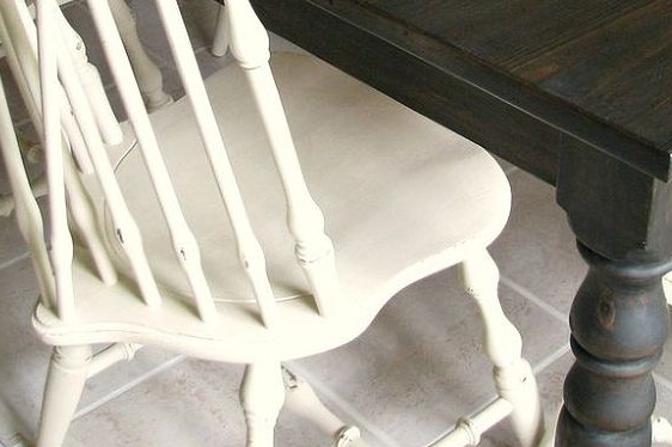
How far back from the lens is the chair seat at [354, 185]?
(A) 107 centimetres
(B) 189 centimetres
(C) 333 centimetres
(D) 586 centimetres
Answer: (B)
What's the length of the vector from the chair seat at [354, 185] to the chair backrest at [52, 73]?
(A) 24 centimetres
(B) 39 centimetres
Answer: (B)
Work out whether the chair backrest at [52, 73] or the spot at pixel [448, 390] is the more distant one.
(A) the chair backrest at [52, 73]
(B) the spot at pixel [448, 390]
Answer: (B)
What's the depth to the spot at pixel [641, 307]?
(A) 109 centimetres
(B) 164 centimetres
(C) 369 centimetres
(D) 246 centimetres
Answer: (B)
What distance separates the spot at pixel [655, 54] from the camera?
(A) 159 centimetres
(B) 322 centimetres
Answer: (A)
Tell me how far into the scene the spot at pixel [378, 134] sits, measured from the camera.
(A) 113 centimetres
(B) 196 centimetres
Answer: (B)
